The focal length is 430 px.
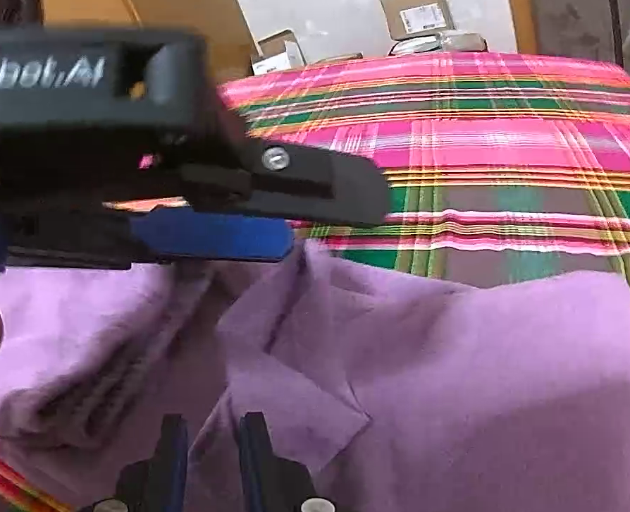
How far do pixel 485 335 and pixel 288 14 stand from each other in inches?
61.70

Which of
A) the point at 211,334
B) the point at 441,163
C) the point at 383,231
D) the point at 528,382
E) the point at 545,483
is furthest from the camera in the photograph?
the point at 441,163

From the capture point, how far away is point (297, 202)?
102 millimetres

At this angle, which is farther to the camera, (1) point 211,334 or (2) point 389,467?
(1) point 211,334

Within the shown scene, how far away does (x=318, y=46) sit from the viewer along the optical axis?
1467 millimetres

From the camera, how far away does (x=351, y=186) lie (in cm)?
11.1

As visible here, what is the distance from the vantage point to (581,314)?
5.86 inches

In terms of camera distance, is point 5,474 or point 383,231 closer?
point 5,474

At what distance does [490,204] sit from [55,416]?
291 millimetres

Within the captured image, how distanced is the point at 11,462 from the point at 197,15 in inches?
55.38

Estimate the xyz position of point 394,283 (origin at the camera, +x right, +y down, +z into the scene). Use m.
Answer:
(0.038, 0.012, 0.204)

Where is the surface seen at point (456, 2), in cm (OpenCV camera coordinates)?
(50.4, -82.1, 119.0)

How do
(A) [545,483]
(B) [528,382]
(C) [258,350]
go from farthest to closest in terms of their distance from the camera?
(C) [258,350], (B) [528,382], (A) [545,483]

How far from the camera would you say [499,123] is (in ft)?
1.25

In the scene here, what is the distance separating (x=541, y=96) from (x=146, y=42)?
49.8cm

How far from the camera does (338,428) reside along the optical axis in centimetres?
14.5

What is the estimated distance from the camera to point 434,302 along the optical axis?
17.5 cm

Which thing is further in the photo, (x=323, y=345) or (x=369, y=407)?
(x=323, y=345)

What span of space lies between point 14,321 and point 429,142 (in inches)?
14.84

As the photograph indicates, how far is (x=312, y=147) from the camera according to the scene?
3.90 inches

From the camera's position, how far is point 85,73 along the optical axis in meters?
0.05

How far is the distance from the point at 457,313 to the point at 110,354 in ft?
0.54

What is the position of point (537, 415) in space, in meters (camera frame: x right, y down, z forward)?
(0.080, 0.050, 0.129)
